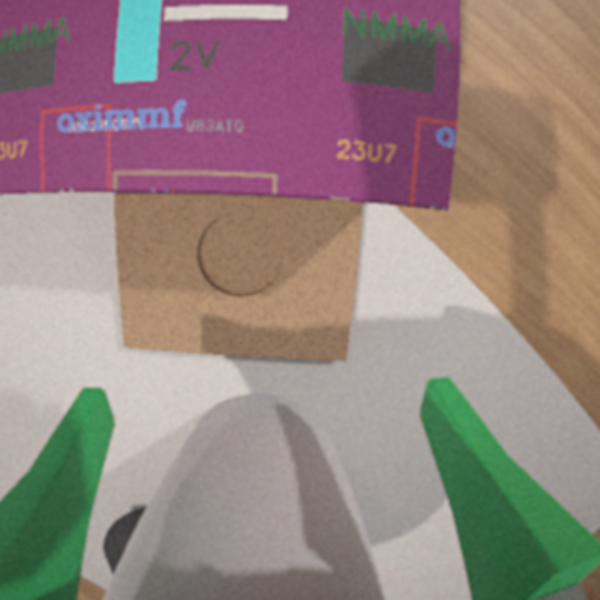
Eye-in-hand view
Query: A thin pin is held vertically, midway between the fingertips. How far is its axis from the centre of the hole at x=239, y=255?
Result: 3.0 cm
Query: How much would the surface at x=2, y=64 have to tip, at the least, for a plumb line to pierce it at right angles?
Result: 0 degrees
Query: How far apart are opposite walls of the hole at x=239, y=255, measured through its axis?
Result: 3.4 cm
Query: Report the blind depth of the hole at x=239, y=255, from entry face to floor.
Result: 0.3 cm
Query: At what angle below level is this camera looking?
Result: 70 degrees
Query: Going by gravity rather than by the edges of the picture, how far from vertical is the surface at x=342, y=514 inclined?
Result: 6 degrees
